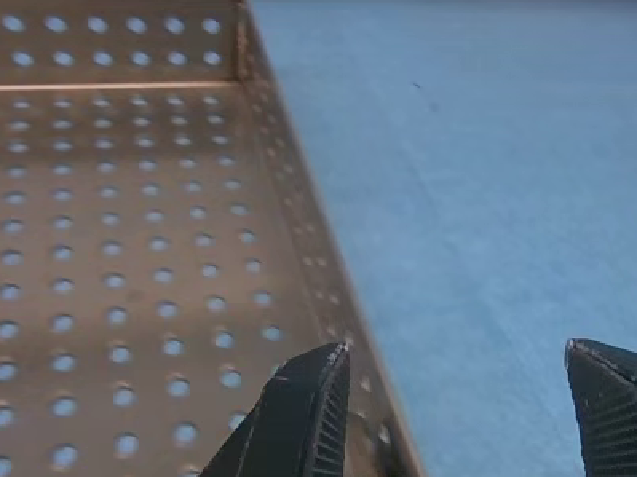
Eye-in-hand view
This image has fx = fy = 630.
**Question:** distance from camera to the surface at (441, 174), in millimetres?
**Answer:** roughly 298 mm

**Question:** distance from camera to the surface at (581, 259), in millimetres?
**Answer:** roughly 270 mm

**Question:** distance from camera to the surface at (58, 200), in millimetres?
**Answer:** roughly 252 mm

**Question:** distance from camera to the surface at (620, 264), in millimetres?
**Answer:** roughly 273 mm

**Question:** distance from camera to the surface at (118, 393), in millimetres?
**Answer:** roughly 195 mm

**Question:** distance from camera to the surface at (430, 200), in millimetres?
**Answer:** roughly 283 mm

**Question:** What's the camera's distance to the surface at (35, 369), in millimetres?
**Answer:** roughly 198 mm

